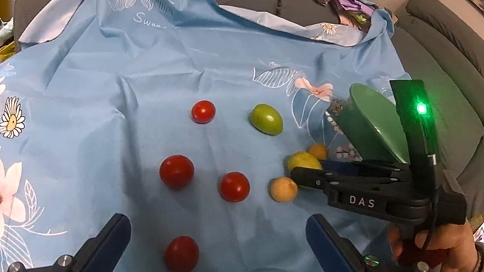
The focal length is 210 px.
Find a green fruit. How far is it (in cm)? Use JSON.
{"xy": [265, 118], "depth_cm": 25.1}
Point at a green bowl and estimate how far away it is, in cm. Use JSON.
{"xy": [375, 121], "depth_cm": 33.7}
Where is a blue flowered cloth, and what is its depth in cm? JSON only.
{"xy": [65, 137], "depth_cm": 18.1}
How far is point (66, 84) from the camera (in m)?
0.213
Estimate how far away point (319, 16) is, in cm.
53.9
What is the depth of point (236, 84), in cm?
29.4
